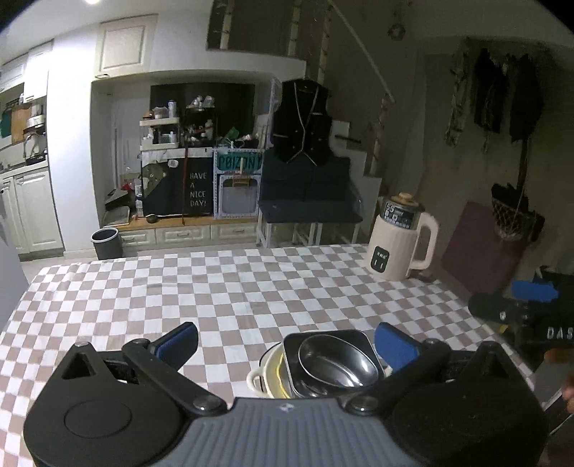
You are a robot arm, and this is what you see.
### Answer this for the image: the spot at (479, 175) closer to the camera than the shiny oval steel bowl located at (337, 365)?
No

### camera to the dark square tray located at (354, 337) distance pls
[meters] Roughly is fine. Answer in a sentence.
The camera is separated from the dark square tray located at (354, 337) by 0.37 m.

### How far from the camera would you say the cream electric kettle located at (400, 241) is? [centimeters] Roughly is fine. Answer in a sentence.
Along the camera's viewing axis, the cream electric kettle located at (400, 241) is 64 cm out.

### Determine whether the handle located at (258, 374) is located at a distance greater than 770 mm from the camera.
No

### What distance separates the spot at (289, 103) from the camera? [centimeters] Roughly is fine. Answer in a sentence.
In this image, the depth of the spot at (289, 103) is roughly 177 cm.

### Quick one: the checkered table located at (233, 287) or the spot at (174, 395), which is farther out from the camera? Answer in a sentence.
Comparing how far the spot at (174, 395) and the checkered table located at (233, 287) are from the camera, the farther is the checkered table located at (233, 287).

